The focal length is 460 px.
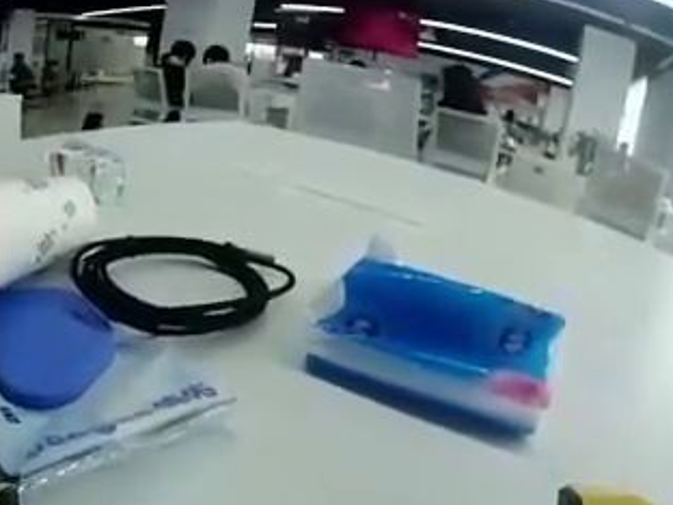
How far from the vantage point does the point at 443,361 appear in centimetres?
23.6

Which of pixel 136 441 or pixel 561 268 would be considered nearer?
pixel 136 441

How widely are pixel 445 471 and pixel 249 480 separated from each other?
0.307 feet

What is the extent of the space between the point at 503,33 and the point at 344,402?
540.5 centimetres

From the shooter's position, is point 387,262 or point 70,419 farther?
point 387,262

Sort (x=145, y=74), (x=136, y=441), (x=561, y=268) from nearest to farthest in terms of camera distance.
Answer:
(x=136, y=441)
(x=561, y=268)
(x=145, y=74)

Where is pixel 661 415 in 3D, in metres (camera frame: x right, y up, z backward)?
(0.257, -0.117, -0.272)

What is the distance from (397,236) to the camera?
1.723 ft

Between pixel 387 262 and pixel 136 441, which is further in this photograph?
pixel 387 262

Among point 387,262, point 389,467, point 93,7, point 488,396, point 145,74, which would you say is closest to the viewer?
point 389,467

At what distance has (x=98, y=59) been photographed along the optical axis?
14.706ft

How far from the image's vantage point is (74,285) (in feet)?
0.834

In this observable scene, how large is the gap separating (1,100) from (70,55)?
3.456 metres

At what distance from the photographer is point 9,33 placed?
3.923 meters

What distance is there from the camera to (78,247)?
270 mm

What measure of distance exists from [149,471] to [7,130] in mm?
2310

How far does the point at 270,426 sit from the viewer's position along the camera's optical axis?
0.674 feet

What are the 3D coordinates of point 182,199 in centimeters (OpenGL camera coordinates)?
(-17.7, 6.4, -50.9)

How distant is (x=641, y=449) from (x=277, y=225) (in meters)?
0.394

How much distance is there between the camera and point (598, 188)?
228.6 centimetres

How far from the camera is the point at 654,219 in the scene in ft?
6.881

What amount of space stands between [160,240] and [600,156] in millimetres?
2599

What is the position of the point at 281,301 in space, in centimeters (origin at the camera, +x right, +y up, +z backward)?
(-3.9, -3.5, -32.4)
